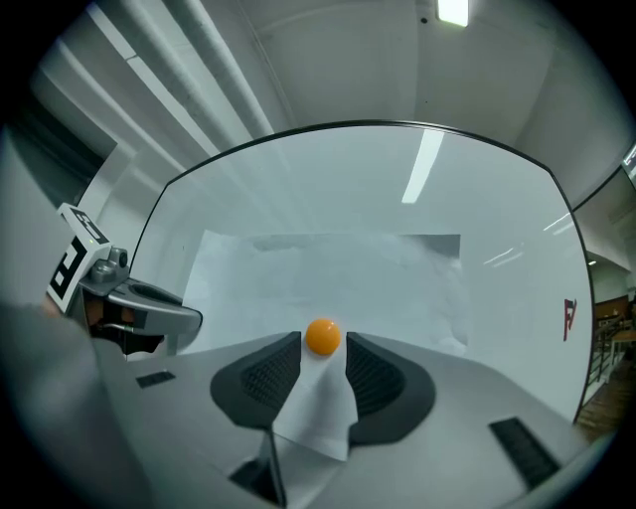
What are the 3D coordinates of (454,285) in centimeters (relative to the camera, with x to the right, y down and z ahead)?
(12.1, 2.8, 10.6)

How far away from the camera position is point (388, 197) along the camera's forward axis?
0.152m

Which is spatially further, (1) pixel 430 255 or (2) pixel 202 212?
(2) pixel 202 212

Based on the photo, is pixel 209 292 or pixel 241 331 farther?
pixel 209 292

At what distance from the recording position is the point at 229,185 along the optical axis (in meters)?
0.238

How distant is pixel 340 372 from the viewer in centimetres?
10.6

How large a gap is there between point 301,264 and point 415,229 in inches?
4.71

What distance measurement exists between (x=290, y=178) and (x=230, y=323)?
0.664 feet

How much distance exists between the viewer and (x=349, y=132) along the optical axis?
21.4 centimetres

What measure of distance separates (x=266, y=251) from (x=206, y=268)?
0.096 metres

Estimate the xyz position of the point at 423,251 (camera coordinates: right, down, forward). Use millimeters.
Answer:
(97, -4, 124)

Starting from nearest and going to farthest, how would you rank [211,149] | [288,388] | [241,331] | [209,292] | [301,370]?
[288,388]
[301,370]
[241,331]
[209,292]
[211,149]

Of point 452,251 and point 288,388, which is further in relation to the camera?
point 452,251

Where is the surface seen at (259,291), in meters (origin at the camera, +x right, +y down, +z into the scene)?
(-0.063, 0.038, 0.148)

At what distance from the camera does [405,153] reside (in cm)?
17.1

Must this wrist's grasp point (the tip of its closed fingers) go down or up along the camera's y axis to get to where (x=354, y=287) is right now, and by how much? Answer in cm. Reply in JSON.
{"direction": "up", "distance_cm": 2.4}

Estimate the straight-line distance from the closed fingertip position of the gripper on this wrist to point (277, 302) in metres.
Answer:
0.048

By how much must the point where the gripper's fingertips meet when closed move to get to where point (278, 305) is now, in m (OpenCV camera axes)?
(-0.033, -0.004, 0.032)

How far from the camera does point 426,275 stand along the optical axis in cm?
11.6

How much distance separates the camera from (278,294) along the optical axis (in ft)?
0.467

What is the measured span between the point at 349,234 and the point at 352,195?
0.051m

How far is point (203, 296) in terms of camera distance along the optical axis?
159 millimetres

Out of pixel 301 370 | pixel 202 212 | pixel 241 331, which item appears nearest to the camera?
pixel 301 370

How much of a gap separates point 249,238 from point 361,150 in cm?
19.9

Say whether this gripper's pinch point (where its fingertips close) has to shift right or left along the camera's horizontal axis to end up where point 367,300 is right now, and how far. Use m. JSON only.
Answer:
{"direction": "right", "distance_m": 0.047}

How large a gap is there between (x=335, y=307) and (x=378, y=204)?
11.5cm

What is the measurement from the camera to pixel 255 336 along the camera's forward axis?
132 millimetres
